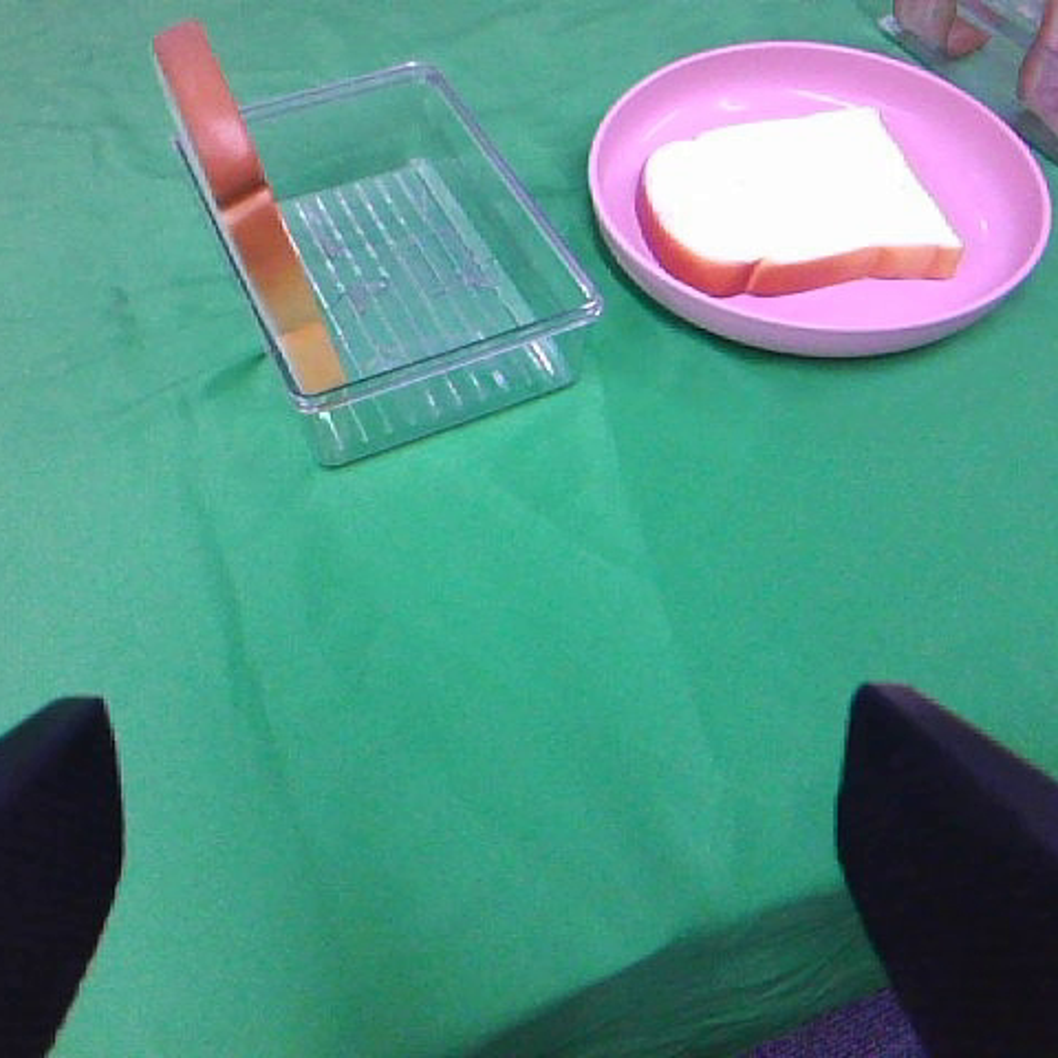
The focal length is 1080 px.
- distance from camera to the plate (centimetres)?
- 53.8cm
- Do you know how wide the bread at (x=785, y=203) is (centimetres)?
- 13.3cm
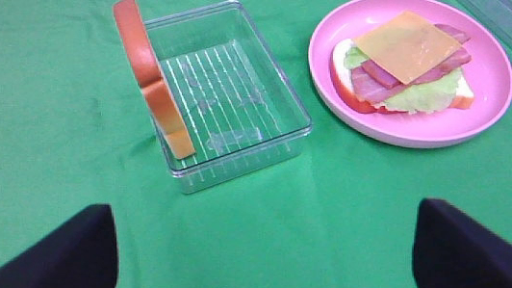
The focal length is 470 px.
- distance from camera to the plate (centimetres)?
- 51.1cm
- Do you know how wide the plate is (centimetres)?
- 20.8cm
